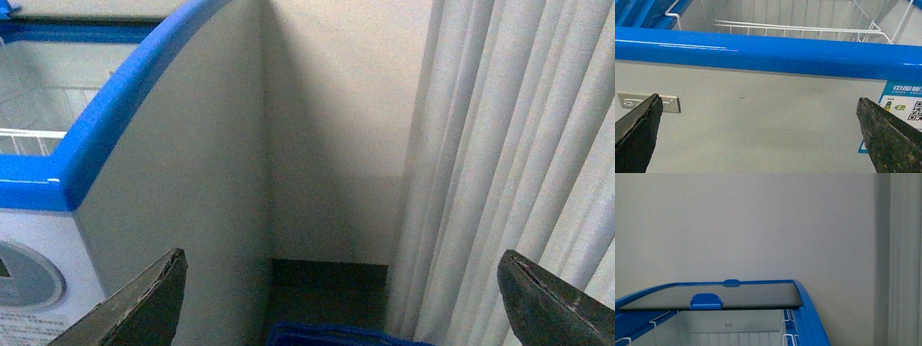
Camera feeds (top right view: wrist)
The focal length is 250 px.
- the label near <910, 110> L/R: Right.
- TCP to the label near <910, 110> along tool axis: 10.3 cm.
